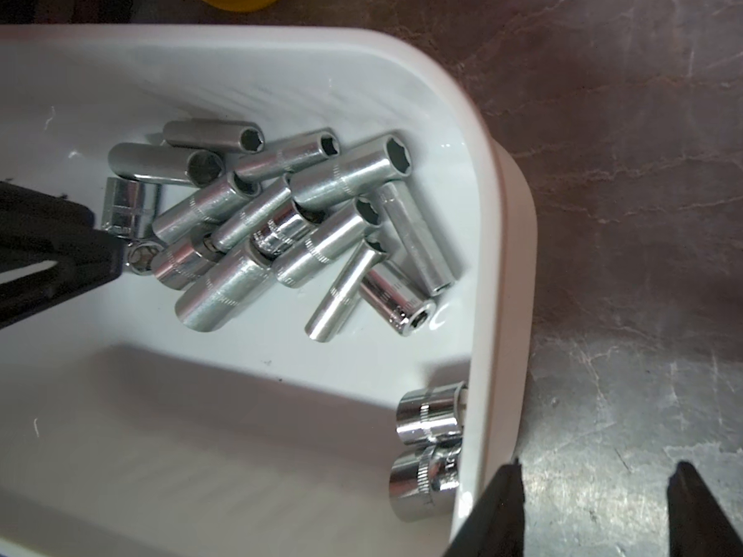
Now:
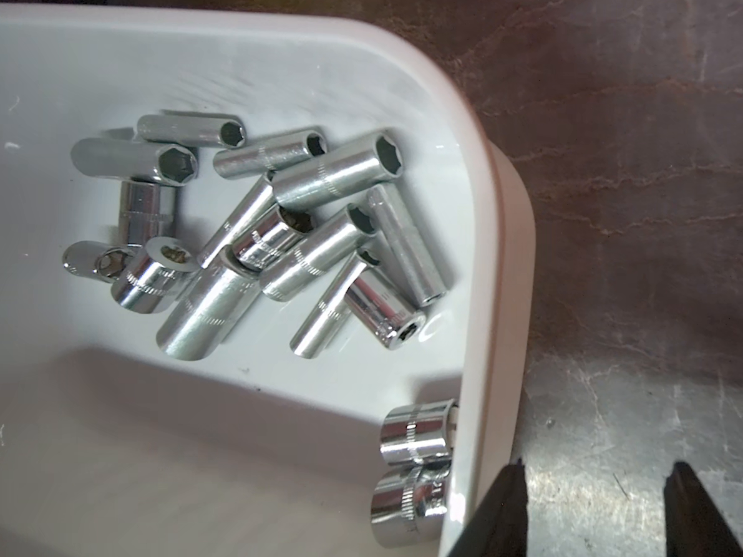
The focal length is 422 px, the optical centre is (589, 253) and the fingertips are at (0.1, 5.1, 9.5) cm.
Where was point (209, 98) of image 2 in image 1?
[230, 107]
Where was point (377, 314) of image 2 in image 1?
[389, 303]
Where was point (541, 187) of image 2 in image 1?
[542, 181]
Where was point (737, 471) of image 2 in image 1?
[731, 443]
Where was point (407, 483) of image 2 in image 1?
[422, 460]
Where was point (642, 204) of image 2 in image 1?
[636, 193]
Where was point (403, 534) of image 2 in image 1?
[420, 508]
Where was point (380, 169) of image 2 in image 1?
[391, 169]
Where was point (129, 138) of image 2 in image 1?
[158, 143]
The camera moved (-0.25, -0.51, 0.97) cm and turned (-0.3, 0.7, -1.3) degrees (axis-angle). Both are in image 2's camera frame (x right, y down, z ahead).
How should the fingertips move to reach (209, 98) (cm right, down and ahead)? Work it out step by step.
Match in image 1: (230, 107)
Lens distortion: small
Corrected for the turn = (230, 107) rotated by (0.3, -0.7, 1.3) degrees = (224, 95)
Shift in x = 224 - 209 = 15 px
Pixels from centre = 224 - 589 = -365 px
Depth = (focal length * move right - pixels from centre * move ahead) / shift = (422 * (-0.25) - (-365) * 0.97) / 15 = (-105.5 - (-354.05)) / 15 = 248.55 / 15 = 16.6 cm
Right of the camera: about -15.0 cm
Down from the camera: about -5.7 cm
Offset = (right, down, depth) - fingertips = (-15.0, -5.7, 16.6) - (0.1, 5.1, 9.5) = (-15.1, -10.8, 7.1) cm
Between the fingers? no
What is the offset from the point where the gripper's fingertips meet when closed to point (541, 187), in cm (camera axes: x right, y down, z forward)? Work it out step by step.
Match in image 1: (542, 181)
Lens distortion: small
Corrected for the turn = (542, 181) rotated by (0.3, -0.7, 1.3) degrees = (538, 178)
Shift in y = 178 - 187 = -9 px, too small to triangulate
Depth: about 16.0 cm
Right of the camera: about -1.8 cm
Down from the camera: about -2.3 cm
Offset = (right, down, depth) - fingertips = (-1.8, -2.3, 16.0) - (0.1, 5.1, 9.5) = (-1.9, -7.4, 6.5) cm
Between the fingers? no
